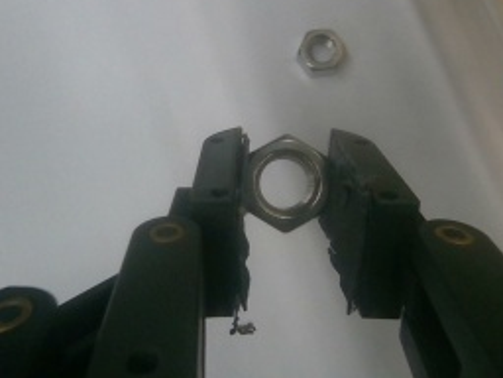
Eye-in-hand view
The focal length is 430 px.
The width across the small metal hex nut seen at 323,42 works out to 1 inch.
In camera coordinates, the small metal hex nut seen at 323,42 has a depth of 9 inches.
